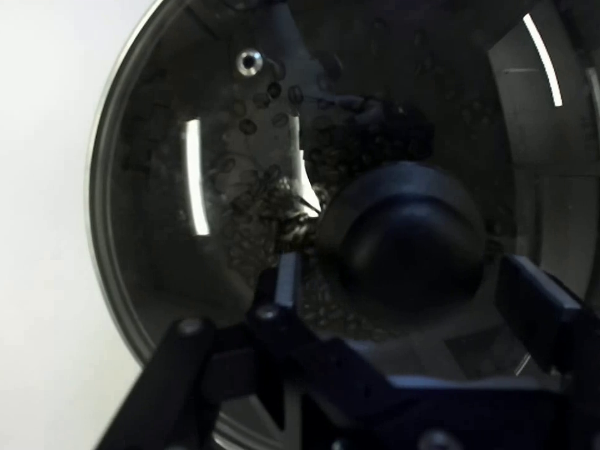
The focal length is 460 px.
[request] Which is the far one, pixel (332, 377) or the black knob near (407, 231)?
[reply] the black knob near (407, 231)
[request] As seen in the photo, which lies farther from the camera: pixel (538, 290) or pixel (403, 389)?
[reply] pixel (538, 290)
[request] distance camera pixel (45, 340)
[centimeters] A rough figure will do.
[reply] 34 centimeters
[request] Quick one: depth of pixel (386, 402) (centimeters)? A rough figure will do.
[reply] 8 centimeters
[request] Estimate, in the real 3D scene, the distance from pixel (536, 334) to the black knob near (407, 231). [centimeters] A rough figure will do.
[reply] 5 centimeters
[request] Looking at this photo, what's the depth of pixel (536, 334) (centimeters)? A rough figure will do.
[reply] 14 centimeters
